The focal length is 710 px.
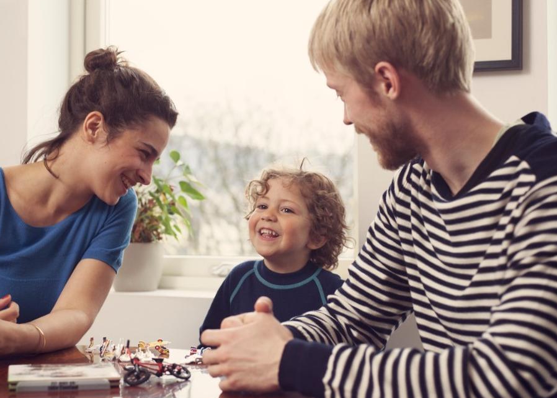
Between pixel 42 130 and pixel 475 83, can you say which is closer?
pixel 475 83

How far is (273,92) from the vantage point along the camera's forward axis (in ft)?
8.88

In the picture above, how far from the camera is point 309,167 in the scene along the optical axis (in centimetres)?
241

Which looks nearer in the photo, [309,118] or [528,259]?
[528,259]

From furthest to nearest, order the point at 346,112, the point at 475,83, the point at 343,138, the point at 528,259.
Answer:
the point at 343,138 → the point at 475,83 → the point at 346,112 → the point at 528,259

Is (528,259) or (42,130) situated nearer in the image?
(528,259)

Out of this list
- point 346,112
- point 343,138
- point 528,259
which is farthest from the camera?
point 343,138

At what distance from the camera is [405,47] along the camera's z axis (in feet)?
3.81

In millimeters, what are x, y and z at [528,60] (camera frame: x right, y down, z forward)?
(732, -405, 2089)

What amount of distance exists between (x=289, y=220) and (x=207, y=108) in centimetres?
79

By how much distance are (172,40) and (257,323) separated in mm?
1995

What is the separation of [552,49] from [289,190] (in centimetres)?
89

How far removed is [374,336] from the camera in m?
1.37

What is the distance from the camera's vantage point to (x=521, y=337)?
911 millimetres

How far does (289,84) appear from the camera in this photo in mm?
2691

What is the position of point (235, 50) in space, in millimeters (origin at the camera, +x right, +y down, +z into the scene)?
(-168, -576, 2766)

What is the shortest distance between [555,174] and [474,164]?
0.20 metres

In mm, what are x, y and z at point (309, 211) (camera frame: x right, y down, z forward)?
(97, 39, 2255)

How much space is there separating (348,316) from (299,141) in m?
1.40

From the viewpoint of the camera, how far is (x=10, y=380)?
1067mm

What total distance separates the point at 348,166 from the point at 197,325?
0.78 meters

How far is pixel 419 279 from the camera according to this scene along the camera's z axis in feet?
4.21

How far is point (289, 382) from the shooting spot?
994mm
